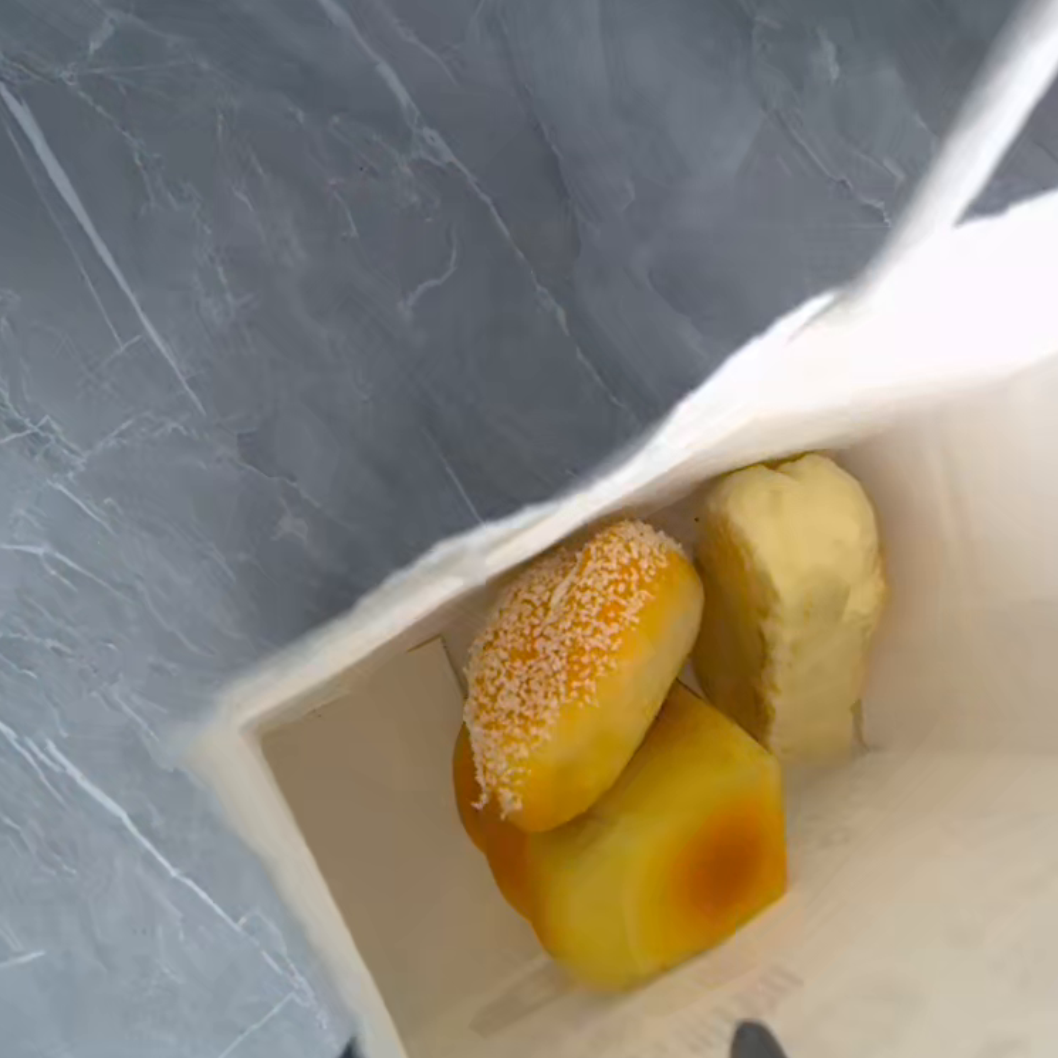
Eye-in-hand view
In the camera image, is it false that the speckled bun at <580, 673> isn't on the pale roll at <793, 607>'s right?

no

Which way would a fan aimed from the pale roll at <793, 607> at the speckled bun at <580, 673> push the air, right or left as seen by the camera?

left

